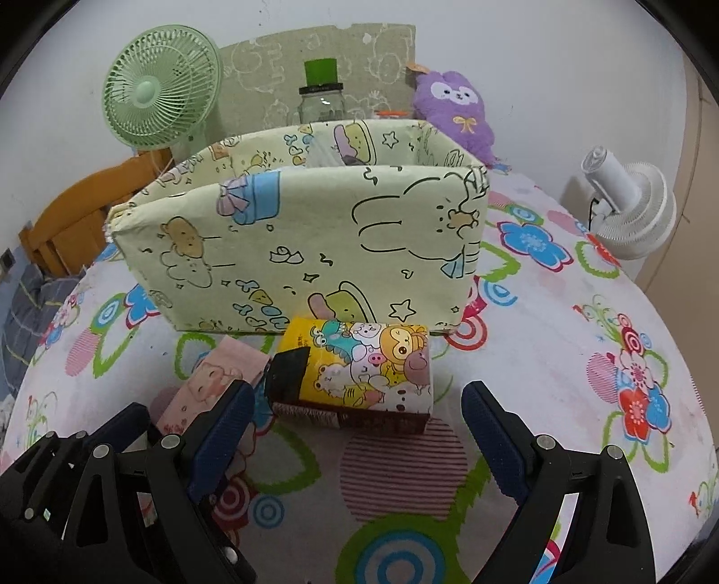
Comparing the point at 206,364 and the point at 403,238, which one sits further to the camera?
the point at 206,364

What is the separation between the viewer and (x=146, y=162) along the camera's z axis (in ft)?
1.390

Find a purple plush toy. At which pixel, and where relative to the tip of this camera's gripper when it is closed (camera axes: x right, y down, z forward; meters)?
(453, 107), offset (0.160, -0.372, 0.225)

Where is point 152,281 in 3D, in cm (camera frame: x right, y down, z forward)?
(-11.7, -1.5, 12.6)

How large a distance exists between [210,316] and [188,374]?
4.1 centimetres

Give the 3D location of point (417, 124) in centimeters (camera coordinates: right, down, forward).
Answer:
(5.0, -15.3, 19.0)

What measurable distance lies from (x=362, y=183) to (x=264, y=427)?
11.8 cm

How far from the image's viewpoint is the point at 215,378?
13.4cm

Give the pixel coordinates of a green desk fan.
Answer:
(157, 107)

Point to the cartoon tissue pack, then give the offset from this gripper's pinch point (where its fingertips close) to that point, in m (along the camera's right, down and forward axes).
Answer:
(360, 373), offset (0.000, -0.008, -0.014)

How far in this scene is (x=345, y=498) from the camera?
98 millimetres

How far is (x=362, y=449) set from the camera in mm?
114

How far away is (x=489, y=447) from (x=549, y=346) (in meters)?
0.100

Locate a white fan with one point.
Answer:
(629, 211)

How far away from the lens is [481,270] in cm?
19.5

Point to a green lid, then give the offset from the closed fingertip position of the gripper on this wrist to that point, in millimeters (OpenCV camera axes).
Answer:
[321,73], offset (-55, -392, 175)

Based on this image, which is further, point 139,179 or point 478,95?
point 139,179

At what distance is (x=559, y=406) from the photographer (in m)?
0.115

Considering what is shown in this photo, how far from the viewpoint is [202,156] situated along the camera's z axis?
180 millimetres

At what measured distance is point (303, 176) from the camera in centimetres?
9.1

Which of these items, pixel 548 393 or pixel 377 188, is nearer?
pixel 377 188

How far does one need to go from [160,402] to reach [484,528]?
7.31 inches
